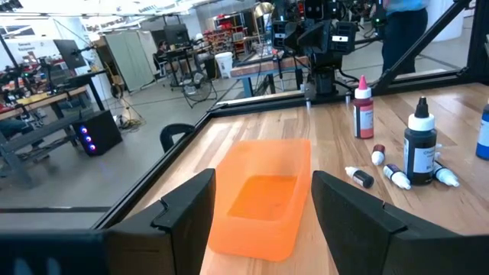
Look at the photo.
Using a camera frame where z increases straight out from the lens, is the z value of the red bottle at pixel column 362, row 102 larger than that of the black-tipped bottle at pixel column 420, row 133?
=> yes
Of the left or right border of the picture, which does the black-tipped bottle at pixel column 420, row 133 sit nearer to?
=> right
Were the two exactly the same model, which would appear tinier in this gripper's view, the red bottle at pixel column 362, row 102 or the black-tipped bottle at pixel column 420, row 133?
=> the red bottle
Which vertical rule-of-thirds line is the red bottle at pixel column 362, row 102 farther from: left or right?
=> left
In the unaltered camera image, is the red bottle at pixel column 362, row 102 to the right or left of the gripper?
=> right
